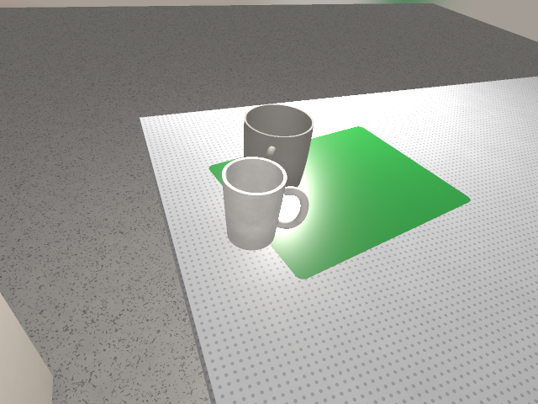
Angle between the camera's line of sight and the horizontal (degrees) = 40
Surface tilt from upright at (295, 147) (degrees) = 1
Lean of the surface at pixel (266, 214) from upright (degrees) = 4
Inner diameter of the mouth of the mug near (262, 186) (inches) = 2.6
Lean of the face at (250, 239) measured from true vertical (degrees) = 4
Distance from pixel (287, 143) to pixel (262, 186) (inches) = 2.6
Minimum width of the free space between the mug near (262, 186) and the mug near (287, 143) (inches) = 0.4
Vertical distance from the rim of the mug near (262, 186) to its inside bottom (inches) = 3.5
